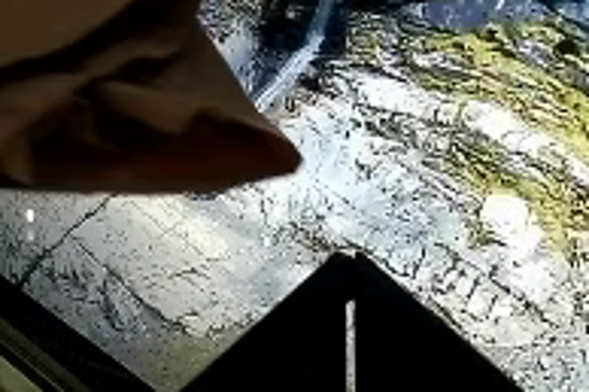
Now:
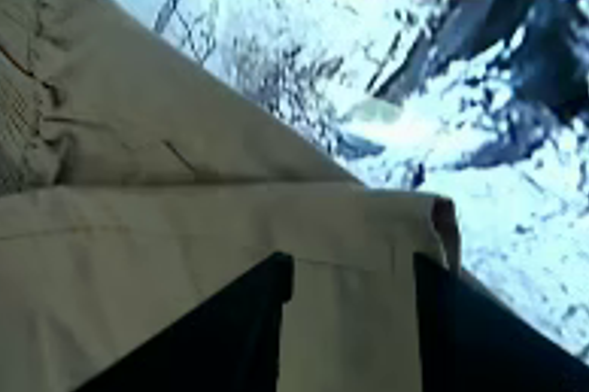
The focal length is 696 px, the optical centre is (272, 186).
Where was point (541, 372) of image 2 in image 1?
on the gripper
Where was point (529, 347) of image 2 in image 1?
on the gripper
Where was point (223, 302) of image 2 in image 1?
on the gripper
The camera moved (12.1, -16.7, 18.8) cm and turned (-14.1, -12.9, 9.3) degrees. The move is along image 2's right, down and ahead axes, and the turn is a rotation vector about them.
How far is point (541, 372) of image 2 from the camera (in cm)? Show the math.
In image 1: it moves with the camera, so can't triangulate
Depth by eye ≈ 10.6 cm
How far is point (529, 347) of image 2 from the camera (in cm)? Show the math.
In image 1: it moves with the camera, so can't triangulate
Depth by eye ≈ 11.4 cm
